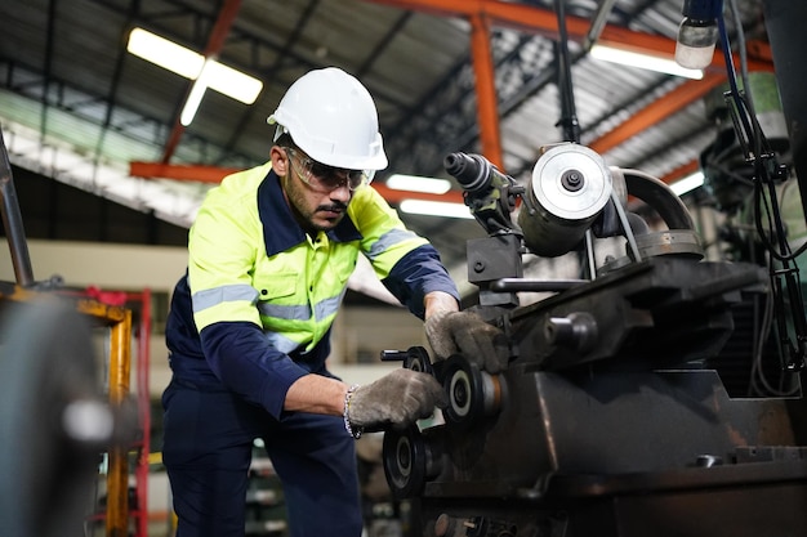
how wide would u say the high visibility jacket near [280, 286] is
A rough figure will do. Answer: about 0.5 m
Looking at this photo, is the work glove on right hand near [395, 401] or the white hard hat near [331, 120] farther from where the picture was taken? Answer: the white hard hat
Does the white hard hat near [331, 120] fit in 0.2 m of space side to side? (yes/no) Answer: no
